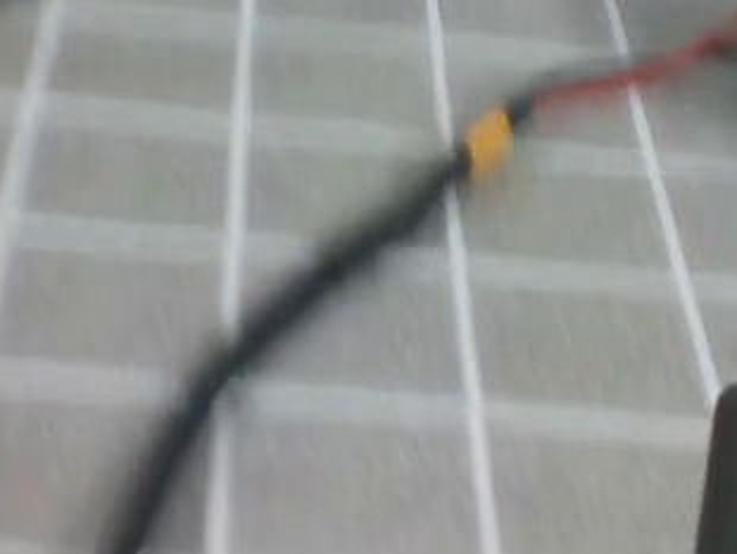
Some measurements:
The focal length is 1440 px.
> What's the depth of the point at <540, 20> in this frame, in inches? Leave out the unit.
14.9
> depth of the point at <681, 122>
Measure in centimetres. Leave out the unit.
35.6
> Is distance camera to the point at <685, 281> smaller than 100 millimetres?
no
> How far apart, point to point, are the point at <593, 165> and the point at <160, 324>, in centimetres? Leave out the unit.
11.3
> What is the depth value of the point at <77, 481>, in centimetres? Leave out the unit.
26.0
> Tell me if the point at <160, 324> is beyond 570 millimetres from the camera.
no
